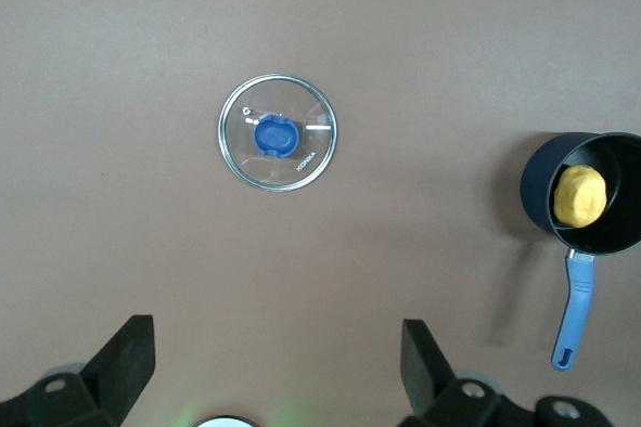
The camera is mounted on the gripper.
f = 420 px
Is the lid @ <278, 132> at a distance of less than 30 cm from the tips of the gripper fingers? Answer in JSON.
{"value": false}
